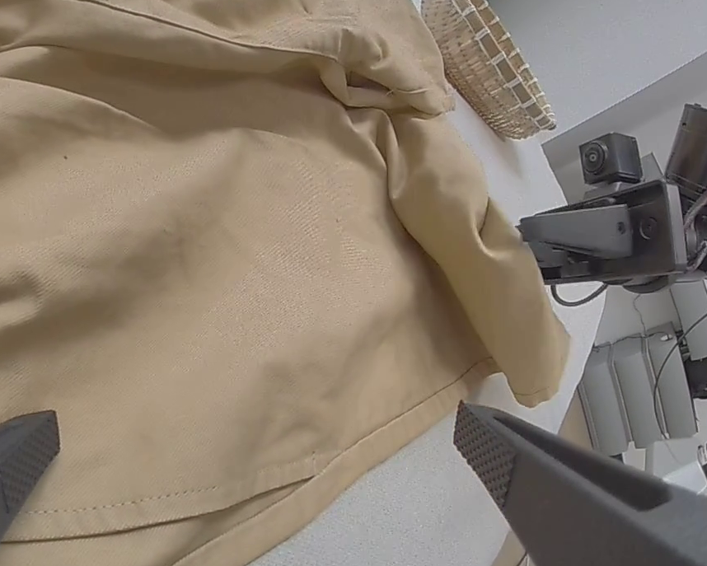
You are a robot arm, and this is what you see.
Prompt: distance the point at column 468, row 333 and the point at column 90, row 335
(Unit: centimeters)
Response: roughly 24.9 centimeters

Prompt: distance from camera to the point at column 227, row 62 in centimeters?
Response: roughly 14.9 centimeters

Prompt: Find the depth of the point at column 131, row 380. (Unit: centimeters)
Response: roughly 10.8 centimeters

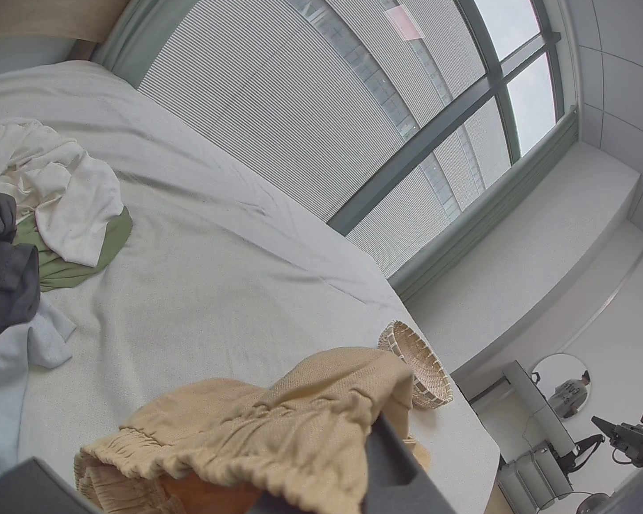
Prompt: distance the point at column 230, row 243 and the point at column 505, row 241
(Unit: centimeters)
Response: roughly 214.8 centimeters

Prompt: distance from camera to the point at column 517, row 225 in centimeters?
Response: roughly 161.0 centimeters

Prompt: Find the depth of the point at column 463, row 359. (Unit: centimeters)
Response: roughly 153.1 centimeters

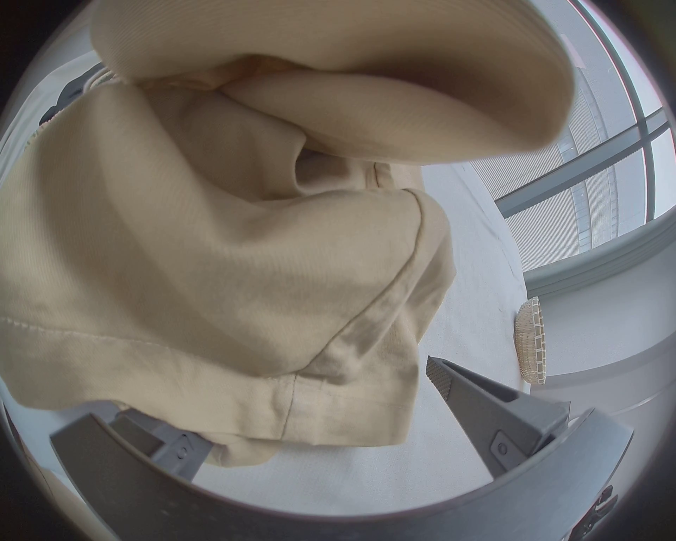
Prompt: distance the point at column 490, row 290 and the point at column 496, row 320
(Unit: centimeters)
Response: roughly 6.3 centimeters

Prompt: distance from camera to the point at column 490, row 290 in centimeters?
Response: roughly 30.6 centimeters

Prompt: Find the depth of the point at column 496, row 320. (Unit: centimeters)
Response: roughly 28.7 centimeters

